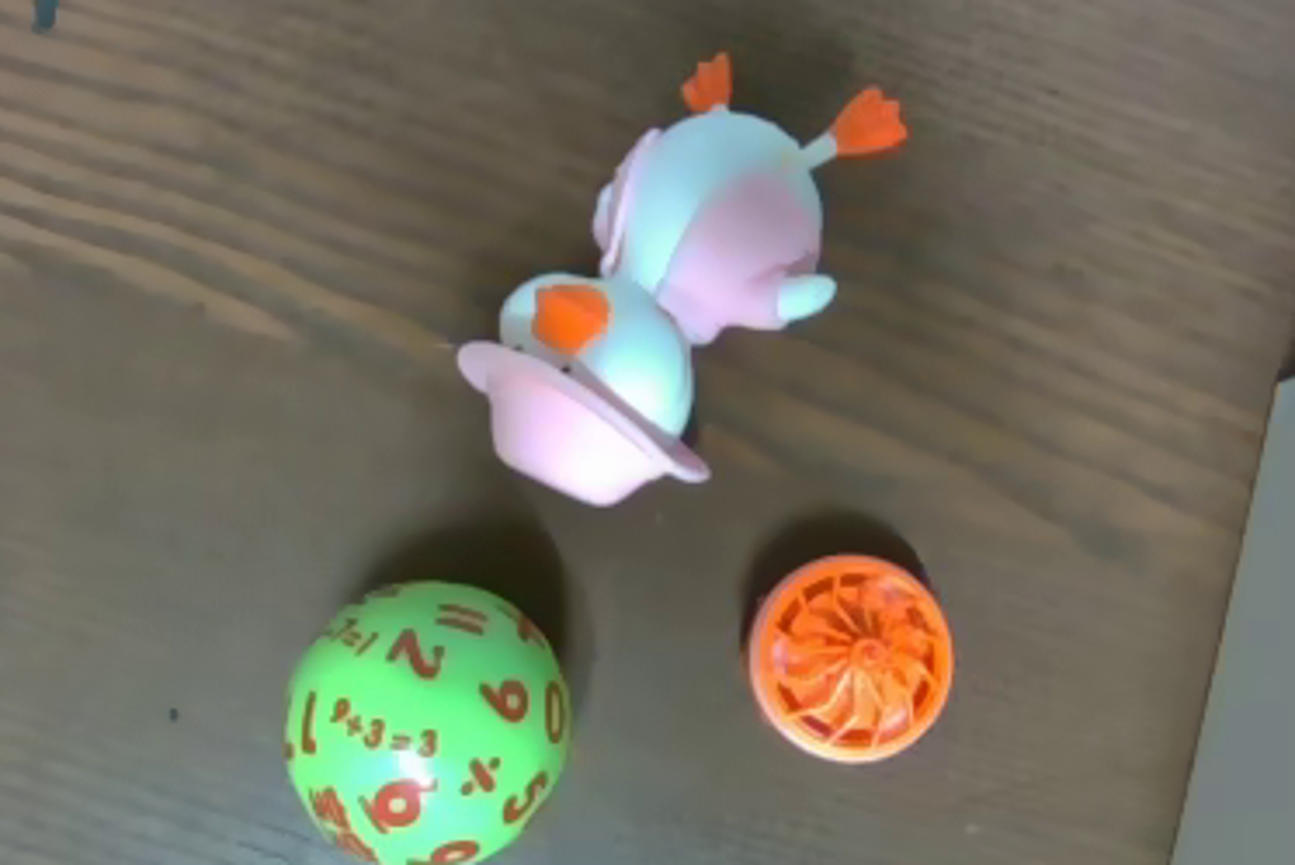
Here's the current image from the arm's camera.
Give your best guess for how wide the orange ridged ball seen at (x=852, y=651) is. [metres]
0.052 m.

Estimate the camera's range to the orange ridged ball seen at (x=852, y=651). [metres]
0.279 m.

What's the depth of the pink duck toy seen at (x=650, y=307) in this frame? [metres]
0.266 m.

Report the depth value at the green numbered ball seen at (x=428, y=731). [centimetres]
23.1 cm.

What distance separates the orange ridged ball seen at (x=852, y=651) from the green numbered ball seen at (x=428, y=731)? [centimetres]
10.8 cm.

